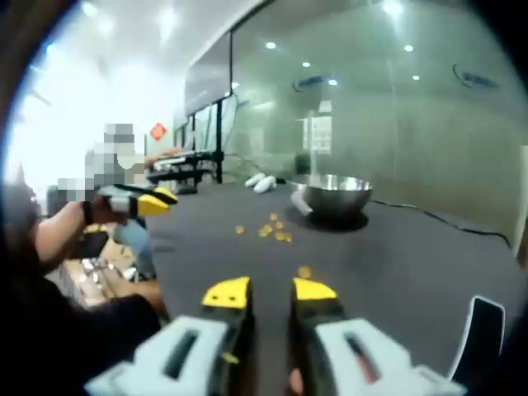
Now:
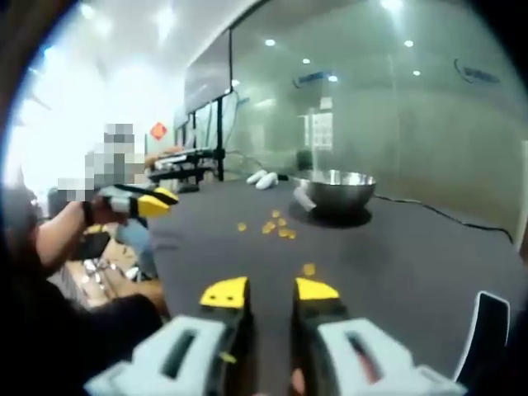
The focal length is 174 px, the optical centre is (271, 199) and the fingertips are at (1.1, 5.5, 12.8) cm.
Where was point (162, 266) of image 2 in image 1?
[160, 266]
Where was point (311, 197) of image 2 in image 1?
[308, 202]
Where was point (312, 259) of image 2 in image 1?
[309, 262]
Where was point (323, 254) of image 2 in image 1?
[321, 257]
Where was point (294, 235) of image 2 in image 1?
[291, 238]
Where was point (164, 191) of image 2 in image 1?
[164, 191]
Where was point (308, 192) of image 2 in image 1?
[305, 197]
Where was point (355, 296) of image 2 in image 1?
[350, 298]
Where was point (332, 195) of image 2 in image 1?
[329, 200]
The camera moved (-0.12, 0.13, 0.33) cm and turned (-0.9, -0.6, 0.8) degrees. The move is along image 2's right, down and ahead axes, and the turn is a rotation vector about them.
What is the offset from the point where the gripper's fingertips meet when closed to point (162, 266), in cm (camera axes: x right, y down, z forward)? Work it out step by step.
Same point in image 1: (160, 266)
Lens distortion: too large to triangulate
Estimated depth ≈ 19.9 cm
Right of the camera ≈ -15.5 cm
Down from the camera ≈ 9.5 cm
From the fingertips = (right, down, depth) - fingertips = (-15.5, 9.5, 19.9) - (1.1, 5.5, 12.8) = (-16.6, 4.0, 7.1) cm
If I closed now, would that point be between the fingertips? no
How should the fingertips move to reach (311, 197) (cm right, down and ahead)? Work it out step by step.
Same point in image 1: (308, 202)
Lens distortion: small
Corrected for the turn = (308, 202) rotated by (0.9, 0.6, -0.8) degrees = (310, 199)
Shift in y = 199 - 197 = 2 px, too small to triangulate
Estimated depth ≈ 31.2 cm
Right of the camera = (x - centre x) · depth / focal length = (311 - 271) · 31.2 / 174 = 7.2 cm
Down from the camera = (y - centre y) · depth / focal length = (197 - 199) · 31.2 / 174 = -0.4 cm
From the fingertips = (right, down, depth) - fingertips = (7.2, -0.4, 31.2) - (1.1, 5.5, 12.8) = (6.1, -5.9, 18.4) cm
If I closed now, would that point be between the fingertips? no
